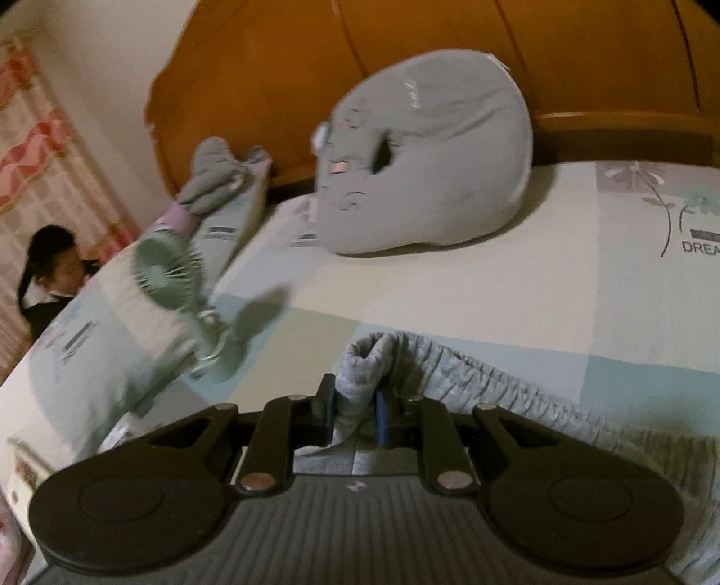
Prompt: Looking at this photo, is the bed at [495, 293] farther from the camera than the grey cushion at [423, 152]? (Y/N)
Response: N.

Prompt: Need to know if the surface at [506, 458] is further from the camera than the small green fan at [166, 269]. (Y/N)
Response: N.

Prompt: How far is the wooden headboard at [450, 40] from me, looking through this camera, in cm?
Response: 35.9 centimeters.

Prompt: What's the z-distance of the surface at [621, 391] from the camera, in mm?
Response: 178 millimeters.

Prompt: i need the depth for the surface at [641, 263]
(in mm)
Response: 226 millimeters.

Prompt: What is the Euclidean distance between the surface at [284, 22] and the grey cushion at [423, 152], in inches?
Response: 17.7 inches.

